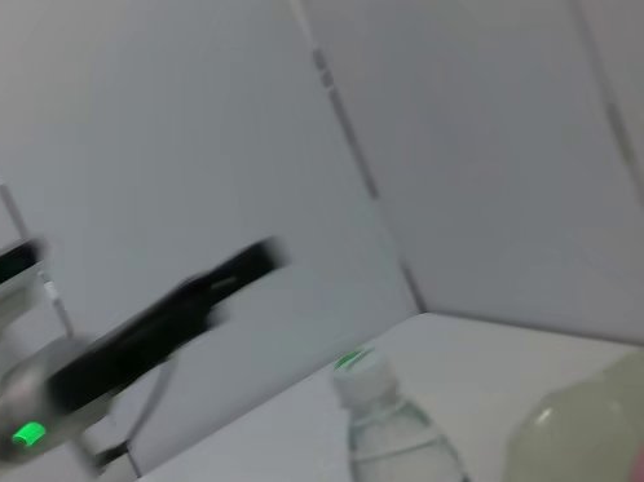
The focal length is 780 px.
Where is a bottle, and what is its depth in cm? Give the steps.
Location: (398, 454)
Endpoints: (348, 461), (437, 426)
Size in the image = √((437 - 348)² + (461 - 426)²) = 96 px
Actual size ≈ 5.1 cm
Depth = focal length · actual size / size in the image = 780 · 5.1 / 96 = 41.4 cm
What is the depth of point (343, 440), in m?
0.752
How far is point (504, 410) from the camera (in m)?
0.675
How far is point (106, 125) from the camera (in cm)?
88.2
